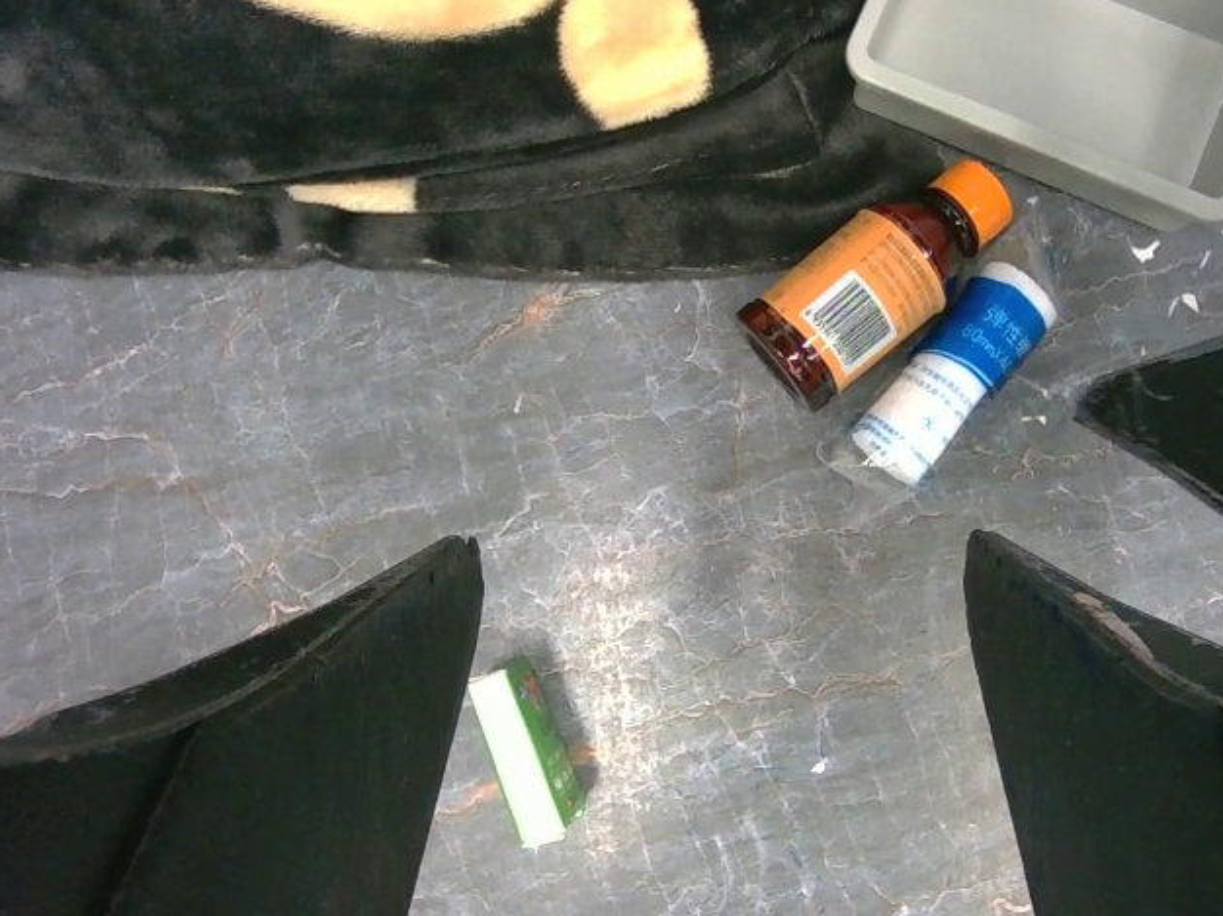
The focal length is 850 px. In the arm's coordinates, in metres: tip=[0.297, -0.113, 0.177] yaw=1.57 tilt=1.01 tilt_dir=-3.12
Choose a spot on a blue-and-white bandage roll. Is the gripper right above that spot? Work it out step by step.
Blue-and-white bandage roll: pixel (954, 370)
Going straight down, the gripper lands at: (741, 558)
Gap right in the image ≈ 0.073 m
Gap up in the image ≈ 0.061 m
Image right, in the arm's axes = (cos(yaw), sin(yaw)) = (cos(1.57), sin(1.57)) = (0.001, 1.000)
Image up, in the arm's axes = (-sin(yaw), cos(yaw)) = (-1.000, 0.001)
Move = gap right × image right + gap up × image up = 0.073 × (0.001, 1.000) + 0.061 × (-1.000, 0.001) = (-0.061, 0.073) m
New position = tip + move = (0.297, -0.113) + (-0.061, 0.073) = (0.236, -0.040) m
Length of the move = √((-0.061)² + 0.073²) = 0.095 m
Lined up (within 0.02 m)? 0.095 ≥ 0.02, so no
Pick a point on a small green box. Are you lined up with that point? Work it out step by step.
Small green box: pixel (528, 750)
Going straight down, the gripper lands at: (741, 558)
Gap right in the image ≈ -0.070 m
Gap up in the image ≈ -0.063 m
Image right, in the arm's axes = (cos(yaw), sin(yaw)) = (cos(1.57), sin(1.57)) = (0.001, 1.000)
Image up, in the arm's axes = (-sin(yaw), cos(yaw)) = (-1.000, 0.001)
Move = gap right × image right + gap up × image up = -0.070 × (0.001, 1.000) + (-0.063) × (-1.000, 0.001) = (0.063, -0.070) m
New position = tip + move = (0.297, -0.113) + (0.063, -0.070) = (0.360, -0.183) m
Length of the move = √(0.063² + (-0.070)²) = 0.094 m
Lined up (within 0.02 m)? 0.094 ≥ 0.02, so no
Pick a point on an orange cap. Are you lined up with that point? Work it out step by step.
Orange cap: pixel (973, 202)
Going straight down, the gripper lands at: (741, 558)
Gap right in the image ≈ 0.081 m
Gap up in the image ≈ 0.118 m
Image right, in the arm's axes = (cos(yaw), sin(yaw)) = (cos(1.57), sin(1.57)) = (0.001, 1.000)
Image up, in the arm's axes = (-sin(yaw), cos(yaw)) = (-1.000, 0.001)
Move = gap right × image right + gap up × image up = 0.081 × (0.001, 1.000) + 0.118 × (-1.000, 0.001) = (-0.118, 0.081) m
New position = tip + move = (0.297, -0.113) + (-0.118, 0.081) = (0.179, -0.032) m
Length of the move = √((-0.118)² + 0.081²) = 0.143 m
Lined up (within 0.02 m)? 0.143 ≥ 0.02, so no
